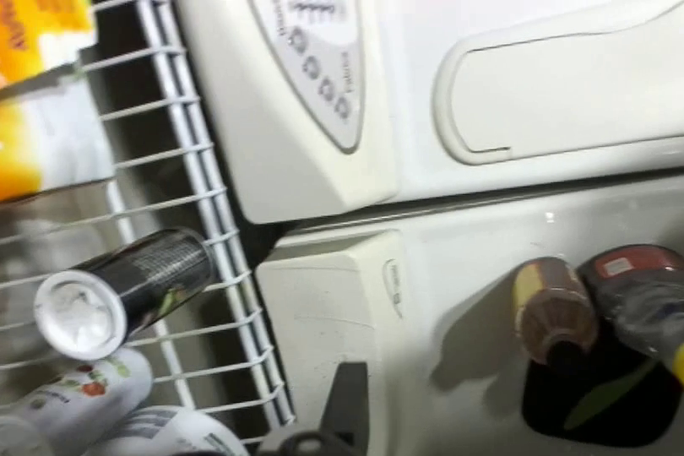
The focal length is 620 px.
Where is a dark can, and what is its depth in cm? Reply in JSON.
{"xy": [105, 298], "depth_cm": 26.5}
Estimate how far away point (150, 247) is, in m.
0.315
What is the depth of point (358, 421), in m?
0.132
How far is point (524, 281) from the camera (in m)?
0.581
